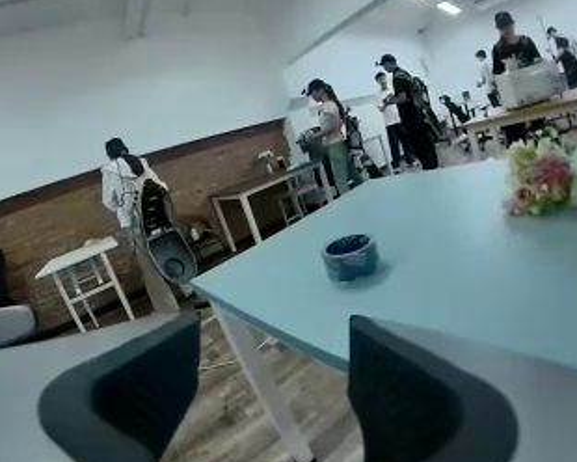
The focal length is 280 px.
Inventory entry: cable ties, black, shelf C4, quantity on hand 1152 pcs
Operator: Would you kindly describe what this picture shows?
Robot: A dark two-fingered gripper faces a light blue table with a roll and some flowers on it, while several people stand at other tables in a bright room with a partly brick wall.
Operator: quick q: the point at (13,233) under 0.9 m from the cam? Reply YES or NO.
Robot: NO
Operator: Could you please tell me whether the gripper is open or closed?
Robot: It is open.
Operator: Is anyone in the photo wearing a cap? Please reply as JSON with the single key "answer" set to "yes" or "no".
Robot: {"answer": "yes"}
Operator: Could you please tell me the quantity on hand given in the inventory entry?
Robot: The quantity on hand is 1152 pcs.
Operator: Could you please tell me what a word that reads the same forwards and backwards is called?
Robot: It is called a palindrome.
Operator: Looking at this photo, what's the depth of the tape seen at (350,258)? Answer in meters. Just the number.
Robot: 0.43
